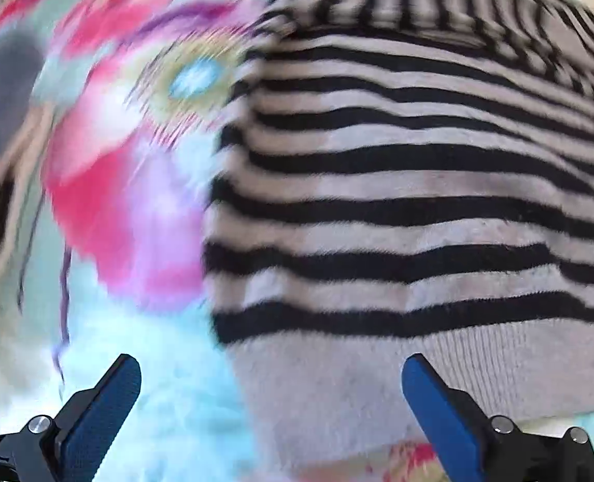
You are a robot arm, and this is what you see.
camera-to-surface at (158, 461) distance	13 centimetres
camera-to-surface at (151, 329) distance	15 centimetres
camera-to-floral table at (150, 447) distance	13 centimetres
camera-to-surface at (150, 473) distance	13 centimetres
camera-to-surface at (89, 130) distance	18 centimetres
camera-to-surface at (288, 426) distance	12 centimetres
viewer distance to the surface at (166, 43)	19 centimetres
distance between the surface at (151, 329) and the floral table at (150, 447)	7 centimetres
